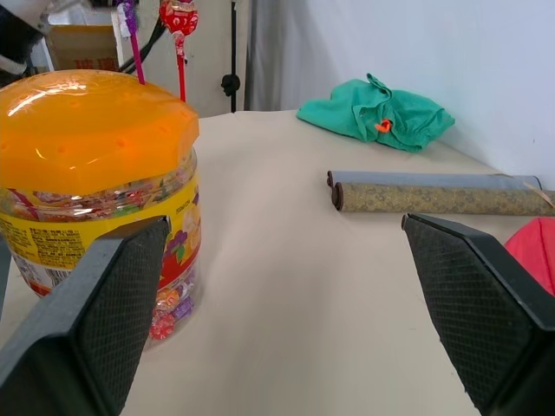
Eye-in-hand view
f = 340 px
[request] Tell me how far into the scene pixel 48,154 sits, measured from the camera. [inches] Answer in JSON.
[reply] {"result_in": 6.8}
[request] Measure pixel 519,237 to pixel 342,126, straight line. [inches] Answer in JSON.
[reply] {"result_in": 14.9}
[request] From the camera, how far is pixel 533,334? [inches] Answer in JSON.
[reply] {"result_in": 2.2}
